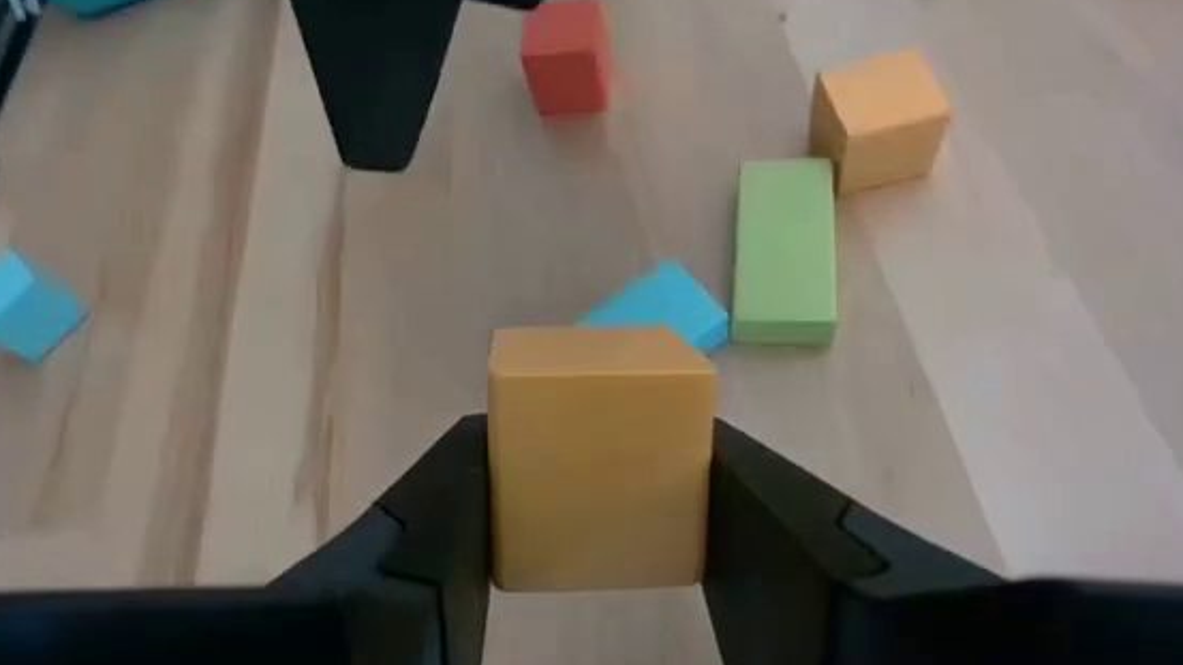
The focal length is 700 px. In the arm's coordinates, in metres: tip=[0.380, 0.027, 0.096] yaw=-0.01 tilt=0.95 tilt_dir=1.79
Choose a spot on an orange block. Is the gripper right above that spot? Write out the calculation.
Orange block: at (602, 456)
Where the gripper would land: (592, 442)
Offset right in the image ≈ 0.005 m
Offset up in the image ≈ -0.009 m
Image right, in the arm's axes = (cos(yaw), sin(yaw)) = (cos(-0.01), sin(-0.01)) = (1.000, -0.010)
Image up, in the arm's axes = (-sin(yaw), cos(yaw)) = (0.010, 1.000)
Move = offset right · image right + offset up · image up = 0.005 · (1.000, -0.010) + (-0.009) · (0.010, 1.000) = (0.005, -0.009) m
New position = tip + move = (0.380, 0.027) + (0.005, -0.009) = (0.385, 0.018) m
Distance to move = √(0.005² + (-0.009)²) = 0.010 m
Lined up (within 0.02 m)? 0.010 < 0.02, so yes
